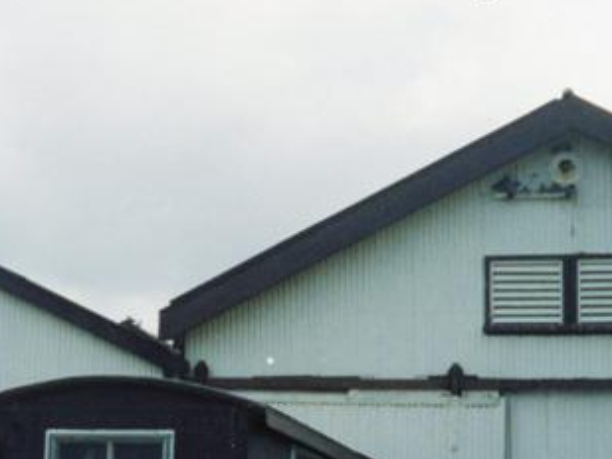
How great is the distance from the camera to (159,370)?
20435mm

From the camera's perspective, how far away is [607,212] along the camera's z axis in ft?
65.2

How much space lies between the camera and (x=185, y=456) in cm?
1224

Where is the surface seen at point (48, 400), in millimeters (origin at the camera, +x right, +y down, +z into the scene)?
(-1805, 1201, 12641)

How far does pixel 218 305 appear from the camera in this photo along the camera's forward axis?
20.3m

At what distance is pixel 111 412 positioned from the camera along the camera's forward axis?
40.9 feet

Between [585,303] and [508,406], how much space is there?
139cm

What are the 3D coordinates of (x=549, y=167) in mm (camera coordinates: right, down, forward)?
(2651, -675, 20066)

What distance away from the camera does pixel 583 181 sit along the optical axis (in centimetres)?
1999

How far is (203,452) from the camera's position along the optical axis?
40.0 ft

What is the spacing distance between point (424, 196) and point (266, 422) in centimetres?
789

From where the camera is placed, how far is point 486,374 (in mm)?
19800

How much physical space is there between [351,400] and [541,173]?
3.24m

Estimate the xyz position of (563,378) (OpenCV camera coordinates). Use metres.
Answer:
(2.76, 1.61, 19.64)

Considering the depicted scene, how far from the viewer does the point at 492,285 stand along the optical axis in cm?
1997

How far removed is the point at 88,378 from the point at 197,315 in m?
7.79

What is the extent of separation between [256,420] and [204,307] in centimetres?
802

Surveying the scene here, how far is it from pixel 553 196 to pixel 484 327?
160cm
